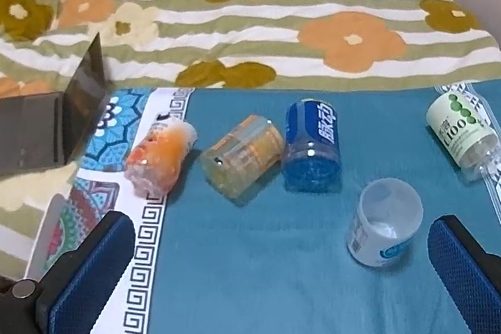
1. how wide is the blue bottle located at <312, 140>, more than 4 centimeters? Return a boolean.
true
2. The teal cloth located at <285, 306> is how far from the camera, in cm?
29.5 centimeters
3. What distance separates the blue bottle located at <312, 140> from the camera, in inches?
14.2 inches
